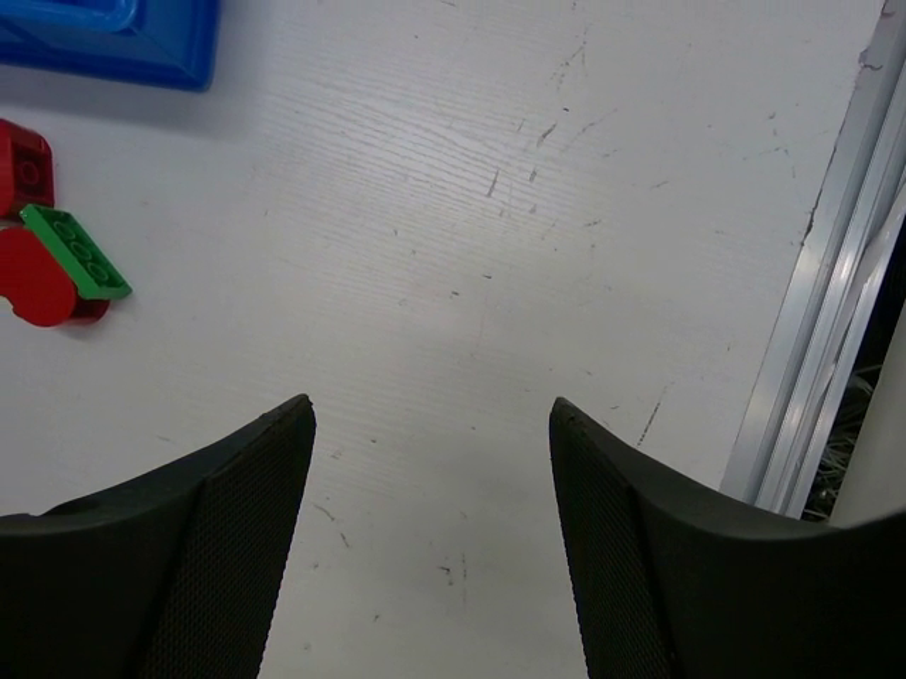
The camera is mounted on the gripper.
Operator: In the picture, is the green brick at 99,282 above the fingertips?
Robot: yes
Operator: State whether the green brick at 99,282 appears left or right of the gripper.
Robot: left
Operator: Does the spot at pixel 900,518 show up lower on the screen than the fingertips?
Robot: yes
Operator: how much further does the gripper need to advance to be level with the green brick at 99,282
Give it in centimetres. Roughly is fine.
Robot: 15
